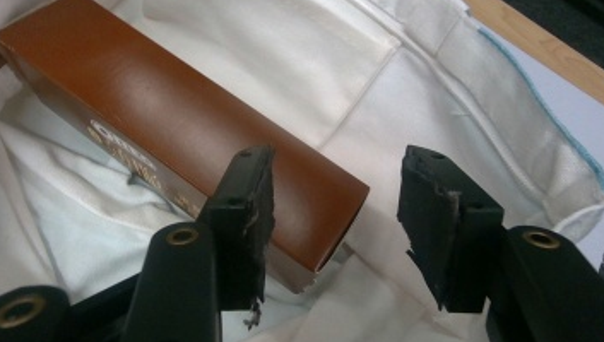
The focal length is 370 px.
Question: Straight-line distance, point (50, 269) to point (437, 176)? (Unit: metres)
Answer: 0.193

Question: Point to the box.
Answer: (161, 134)

